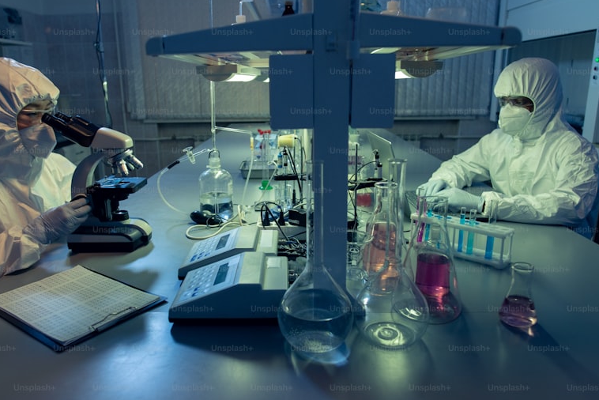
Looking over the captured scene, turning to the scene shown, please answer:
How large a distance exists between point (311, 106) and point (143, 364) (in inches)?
22.4

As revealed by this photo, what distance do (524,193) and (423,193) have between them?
5.19 feet

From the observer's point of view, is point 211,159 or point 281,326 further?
point 211,159

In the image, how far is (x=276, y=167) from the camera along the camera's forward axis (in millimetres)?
2163

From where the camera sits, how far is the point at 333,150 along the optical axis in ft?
2.87

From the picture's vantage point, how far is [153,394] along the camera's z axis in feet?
2.44

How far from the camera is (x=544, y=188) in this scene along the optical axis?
89.6 inches

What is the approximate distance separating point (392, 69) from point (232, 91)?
377 cm

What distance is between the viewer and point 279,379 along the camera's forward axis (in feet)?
2.59

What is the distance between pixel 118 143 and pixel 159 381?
86cm

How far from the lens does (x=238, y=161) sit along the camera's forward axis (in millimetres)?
2829

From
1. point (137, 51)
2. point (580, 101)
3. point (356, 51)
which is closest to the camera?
point (356, 51)

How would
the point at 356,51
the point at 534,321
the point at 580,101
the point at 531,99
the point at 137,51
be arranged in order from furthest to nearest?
1. the point at 137,51
2. the point at 580,101
3. the point at 531,99
4. the point at 534,321
5. the point at 356,51

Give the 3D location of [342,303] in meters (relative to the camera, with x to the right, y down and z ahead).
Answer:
(0.08, 0.19, 0.85)

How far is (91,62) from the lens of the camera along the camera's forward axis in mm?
4460

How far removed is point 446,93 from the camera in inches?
176

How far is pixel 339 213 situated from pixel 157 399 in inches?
18.2

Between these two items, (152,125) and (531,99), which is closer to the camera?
(531,99)

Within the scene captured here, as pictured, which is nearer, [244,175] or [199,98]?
[244,175]

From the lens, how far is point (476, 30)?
0.82 metres

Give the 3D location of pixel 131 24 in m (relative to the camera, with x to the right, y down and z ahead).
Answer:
(-1.60, -1.68, 4.26)

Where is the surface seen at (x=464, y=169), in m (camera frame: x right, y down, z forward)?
(0.89, -0.16, 2.52)

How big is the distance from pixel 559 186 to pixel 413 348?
59.1 inches
